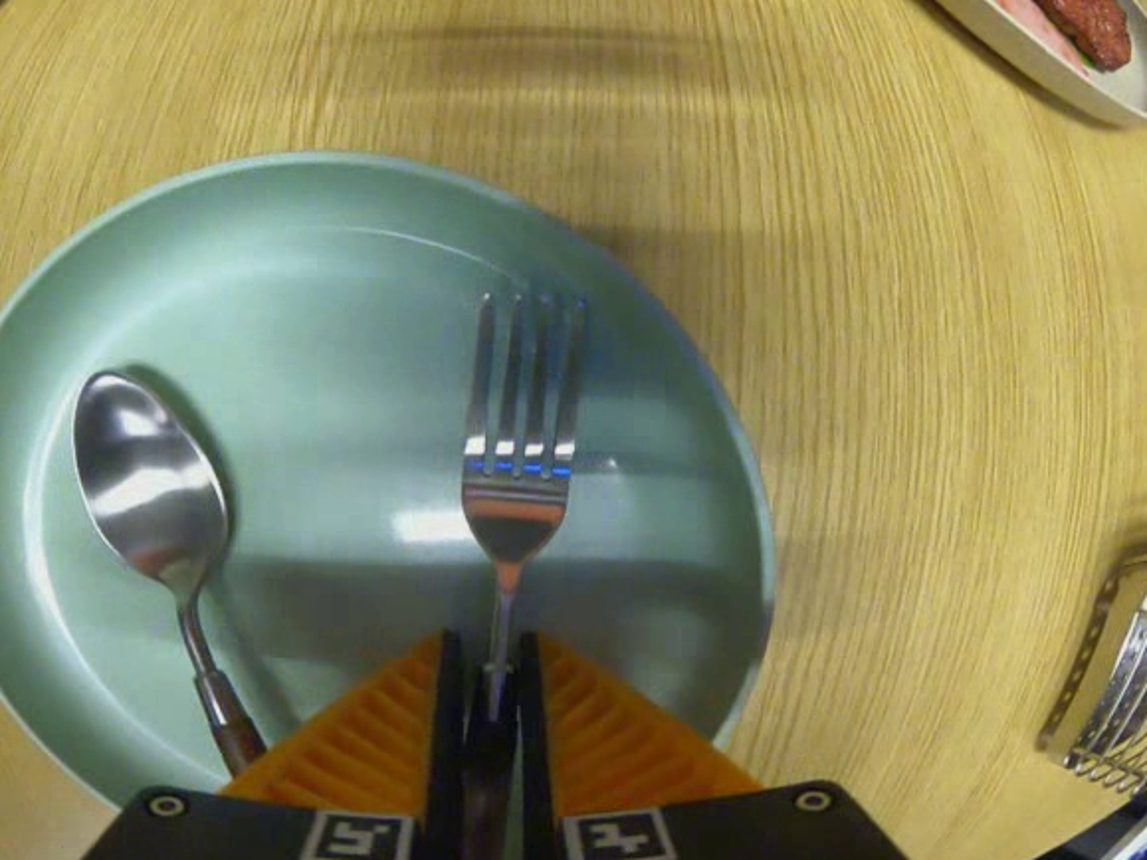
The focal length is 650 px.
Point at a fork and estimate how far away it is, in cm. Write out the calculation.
Location: (516, 482)
Endpoints: (463, 503), (565, 512)
Size in the image = sqrt((565 - 463)**2 + (512 - 503)**2) = 102 px
True size ~ 2.4 cm
Depth = focal length * true size / size in the image = 650 * 2.4 / 102 = 15.3 cm
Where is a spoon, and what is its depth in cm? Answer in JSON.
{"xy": [145, 468], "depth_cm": 15.2}
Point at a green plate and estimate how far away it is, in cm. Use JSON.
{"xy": [278, 284], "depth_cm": 16.4}
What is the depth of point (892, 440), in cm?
16.7
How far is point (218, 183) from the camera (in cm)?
14.3
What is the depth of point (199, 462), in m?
0.155
